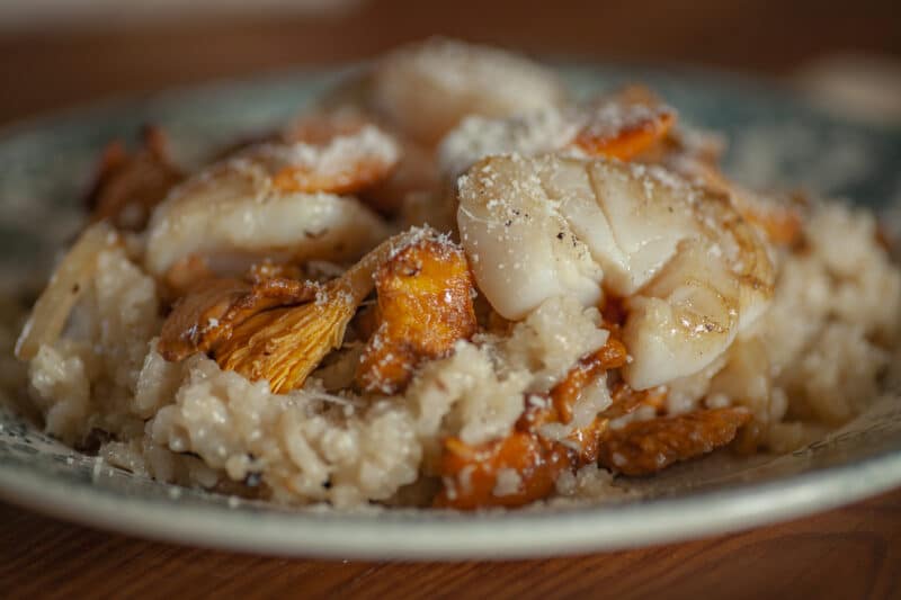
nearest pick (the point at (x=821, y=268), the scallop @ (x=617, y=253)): scallop @ (x=617, y=253)
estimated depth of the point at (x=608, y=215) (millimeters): 238
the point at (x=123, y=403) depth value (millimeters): 245
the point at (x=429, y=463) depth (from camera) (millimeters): 221
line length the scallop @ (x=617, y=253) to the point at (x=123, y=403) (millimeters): 85
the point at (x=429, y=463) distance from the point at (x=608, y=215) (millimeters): 51
